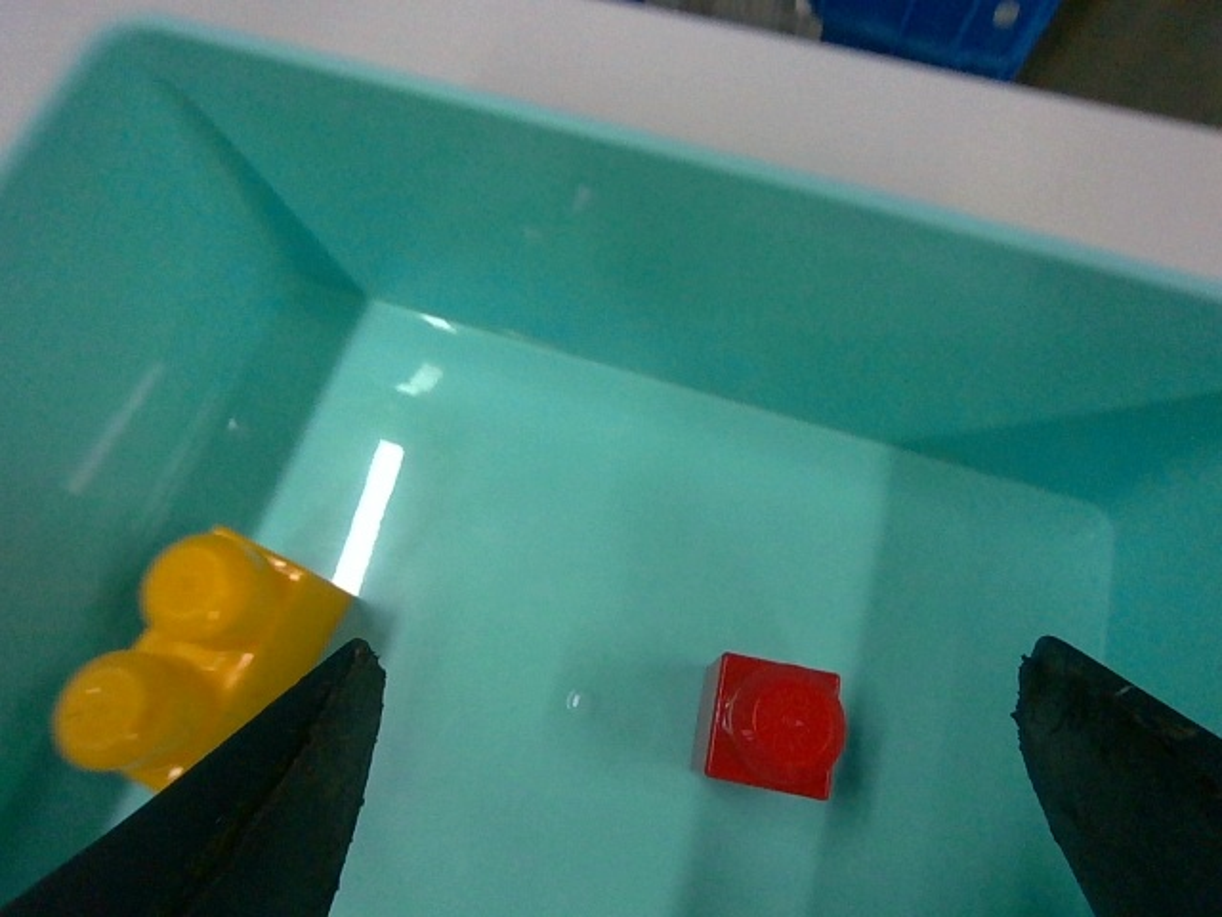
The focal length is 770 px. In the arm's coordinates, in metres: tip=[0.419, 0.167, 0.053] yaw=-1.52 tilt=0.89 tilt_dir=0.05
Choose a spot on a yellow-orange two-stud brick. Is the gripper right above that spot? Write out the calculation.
Yellow-orange two-stud brick: pixel (180, 648)
Where the gripper would land: (651, 717)
Gap right in the picture: about -0.118 m
Gap up in the picture: about 0.011 m
Picture right, in the arm's axes = (cos(yaw), sin(yaw)) = (cos(-1.52), sin(-1.52)) = (0.051, -0.999)
Picture up, in the arm's axes = (-sin(yaw), cos(yaw)) = (0.999, 0.051)
Move = gap right * picture right + gap up * picture up = -0.118 * (0.051, -0.999) + 0.011 * (0.999, 0.051) = (0.005, 0.118) m
Goal = tip + move = (0.419, 0.167) + (0.005, 0.118) = (0.424, 0.285) m
Distance to move = sqrt(0.005^2 + 0.118^2) = 0.118 m
Lined up (within 0.02 m)? 0.118 >= 0.02, so no
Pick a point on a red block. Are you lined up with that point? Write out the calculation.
Red block: pixel (776, 725)
Where the gripper would land: (651, 717)
Gap right in the picture: about 0.027 m
Gap up in the picture: about -0.004 m
Picture right, in the arm's axes = (cos(yaw), sin(yaw)) = (cos(-1.52), sin(-1.52)) = (0.051, -0.999)
Picture up, in the arm's axes = (-sin(yaw), cos(yaw)) = (0.999, 0.051)
Move = gap right * picture right + gap up * picture up = 0.027 * (0.051, -0.999) + (-0.004) * (0.999, 0.051) = (-0.003, -0.027) m
Goal = tip + move = (0.419, 0.167) + (-0.003, -0.027) = (0.416, 0.140) m
Distance to move = sqrt((-0.003)^2 + (-0.027)^2) = 0.027 m
Lined up (within 0.02 m)? 0.027 >= 0.02, so no
